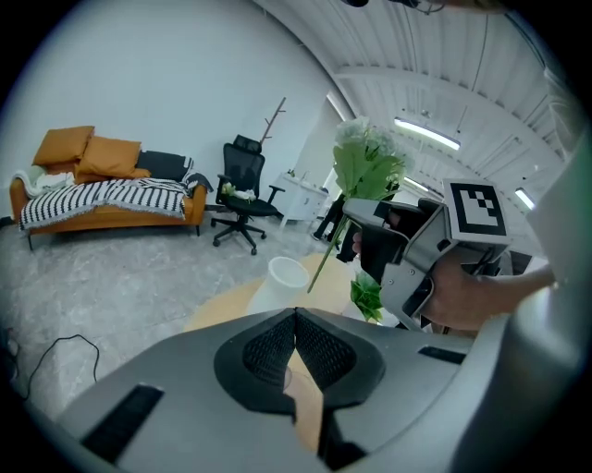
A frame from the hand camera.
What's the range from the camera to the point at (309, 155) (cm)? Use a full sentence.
Measured from the camera, the point at (309, 155) is 249.5 cm away.

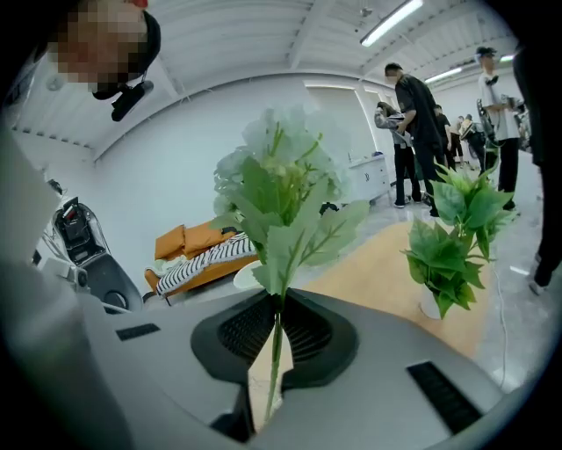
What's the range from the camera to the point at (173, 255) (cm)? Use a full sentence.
Measured from the camera, the point at (173, 255) is 150.4 cm away.

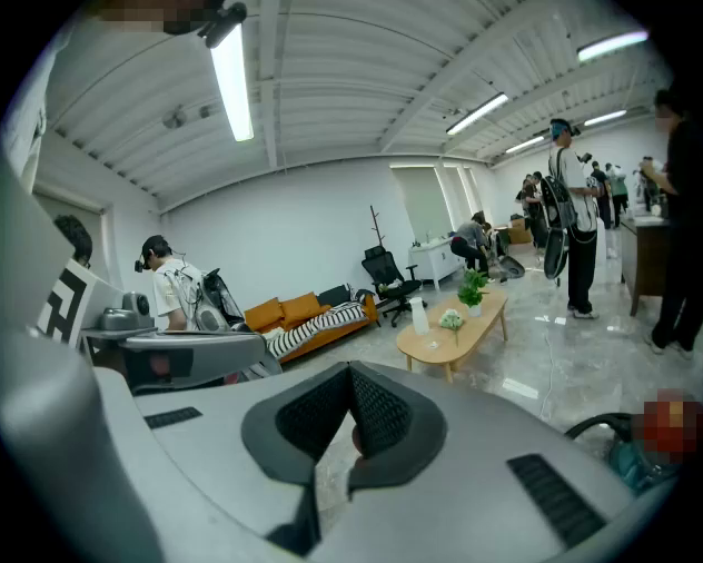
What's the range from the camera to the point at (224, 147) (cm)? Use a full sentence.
Measured from the camera, the point at (224, 147) is 145.7 cm away.

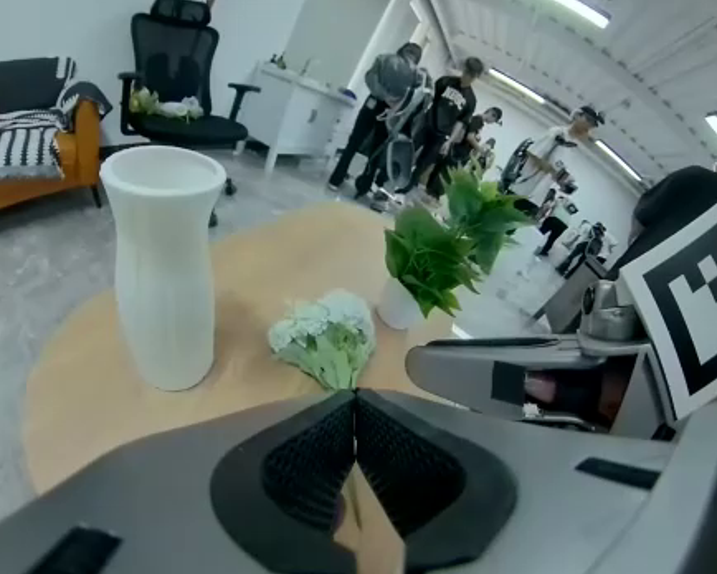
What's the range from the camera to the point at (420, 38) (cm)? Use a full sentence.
Measured from the camera, the point at (420, 38) is 297.0 cm away.

